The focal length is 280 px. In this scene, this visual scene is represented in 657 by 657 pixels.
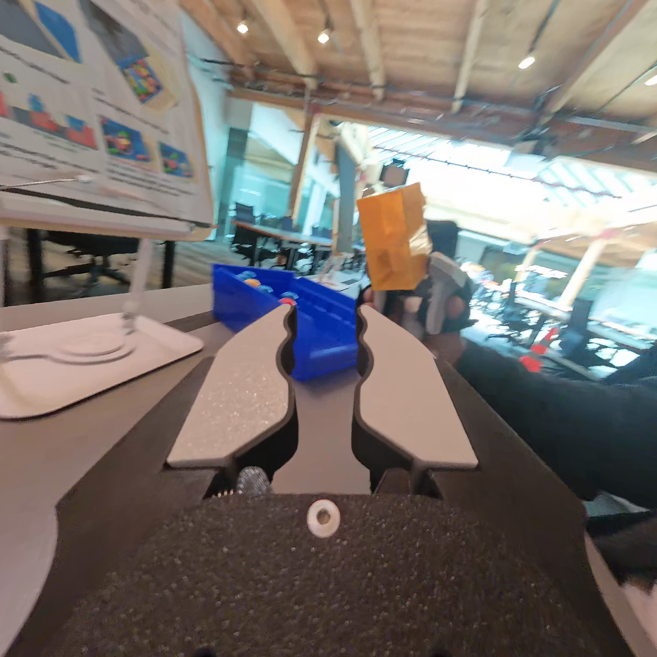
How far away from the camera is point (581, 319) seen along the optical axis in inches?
115.19

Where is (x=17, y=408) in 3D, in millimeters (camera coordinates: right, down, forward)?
(-265, 68, 235)

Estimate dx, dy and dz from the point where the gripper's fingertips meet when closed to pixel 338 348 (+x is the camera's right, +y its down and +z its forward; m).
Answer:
(0.017, 0.040, 0.275)

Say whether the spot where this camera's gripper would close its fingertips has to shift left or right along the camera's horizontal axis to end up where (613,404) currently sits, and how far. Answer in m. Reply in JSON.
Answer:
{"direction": "right", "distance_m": 0.315}

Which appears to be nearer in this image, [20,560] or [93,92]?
[20,560]

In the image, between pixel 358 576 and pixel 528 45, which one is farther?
pixel 528 45

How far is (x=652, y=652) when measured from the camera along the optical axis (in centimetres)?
19.5

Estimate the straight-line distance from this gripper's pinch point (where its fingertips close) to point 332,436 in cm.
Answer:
21.8

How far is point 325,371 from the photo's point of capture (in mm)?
427

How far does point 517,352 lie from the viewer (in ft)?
12.575

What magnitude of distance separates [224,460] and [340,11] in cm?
511.3

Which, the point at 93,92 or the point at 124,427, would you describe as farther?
the point at 93,92

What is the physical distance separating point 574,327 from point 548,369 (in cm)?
166.2

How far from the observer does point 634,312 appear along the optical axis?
175.34 inches

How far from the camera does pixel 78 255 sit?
2002mm

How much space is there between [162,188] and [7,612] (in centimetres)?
38.1

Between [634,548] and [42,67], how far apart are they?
695 mm

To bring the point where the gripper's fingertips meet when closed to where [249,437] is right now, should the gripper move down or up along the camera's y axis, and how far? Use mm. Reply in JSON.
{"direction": "down", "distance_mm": 36}

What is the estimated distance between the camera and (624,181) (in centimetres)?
442.9

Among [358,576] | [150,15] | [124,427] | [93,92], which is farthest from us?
[150,15]

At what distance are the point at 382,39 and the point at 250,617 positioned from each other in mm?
5333

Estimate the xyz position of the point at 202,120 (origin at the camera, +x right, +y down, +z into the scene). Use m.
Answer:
(-0.185, -0.304, 0.404)

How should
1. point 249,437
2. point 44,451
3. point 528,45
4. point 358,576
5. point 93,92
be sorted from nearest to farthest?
point 358,576
point 249,437
point 44,451
point 93,92
point 528,45

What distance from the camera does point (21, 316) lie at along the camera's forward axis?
371mm

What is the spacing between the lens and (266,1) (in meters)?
3.267

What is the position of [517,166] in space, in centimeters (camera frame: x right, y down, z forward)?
(294.0, -251.9, 429.4)
